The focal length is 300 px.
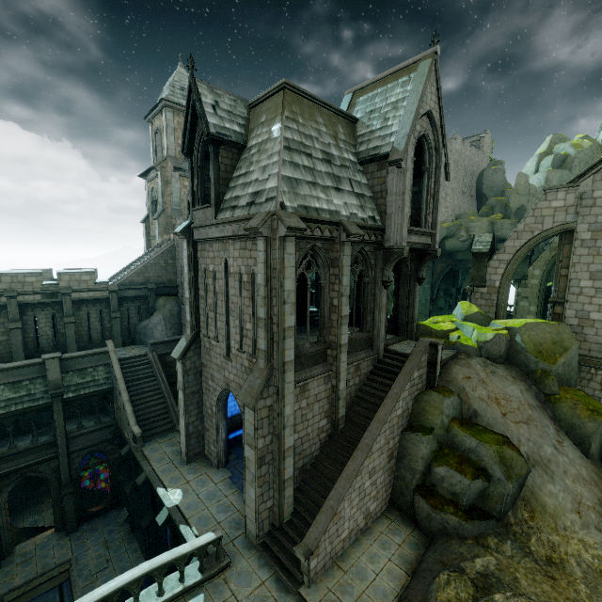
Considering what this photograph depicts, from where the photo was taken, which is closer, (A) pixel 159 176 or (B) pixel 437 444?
(B) pixel 437 444

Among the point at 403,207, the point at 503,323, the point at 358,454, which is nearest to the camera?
the point at 358,454

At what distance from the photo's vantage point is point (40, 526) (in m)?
20.2

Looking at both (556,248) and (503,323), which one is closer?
(503,323)

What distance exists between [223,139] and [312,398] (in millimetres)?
11904

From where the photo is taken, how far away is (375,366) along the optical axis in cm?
1579

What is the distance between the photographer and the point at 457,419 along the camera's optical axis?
44.2ft

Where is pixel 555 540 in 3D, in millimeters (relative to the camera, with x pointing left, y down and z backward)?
(-9180, 8637, -10859)

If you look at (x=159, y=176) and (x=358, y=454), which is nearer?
(x=358, y=454)

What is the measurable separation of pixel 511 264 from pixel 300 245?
574 inches

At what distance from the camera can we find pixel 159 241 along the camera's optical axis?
29.2 m

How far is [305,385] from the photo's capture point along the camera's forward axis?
12.5 m

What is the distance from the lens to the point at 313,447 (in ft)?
43.5

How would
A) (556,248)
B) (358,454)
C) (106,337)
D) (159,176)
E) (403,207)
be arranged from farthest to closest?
(159,176) → (556,248) → (106,337) → (403,207) → (358,454)

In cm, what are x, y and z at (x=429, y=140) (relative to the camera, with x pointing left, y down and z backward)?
(-669, -836, -1569)

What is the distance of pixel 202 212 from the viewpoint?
1434 centimetres

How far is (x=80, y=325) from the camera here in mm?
22469

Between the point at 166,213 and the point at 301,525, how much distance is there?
28627 mm

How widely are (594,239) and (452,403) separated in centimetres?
1192

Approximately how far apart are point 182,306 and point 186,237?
1275 centimetres

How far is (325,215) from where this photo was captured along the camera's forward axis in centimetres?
1219

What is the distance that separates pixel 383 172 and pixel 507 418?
12.7 metres

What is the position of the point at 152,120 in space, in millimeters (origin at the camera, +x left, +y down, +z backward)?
(15512, -18860, -31516)
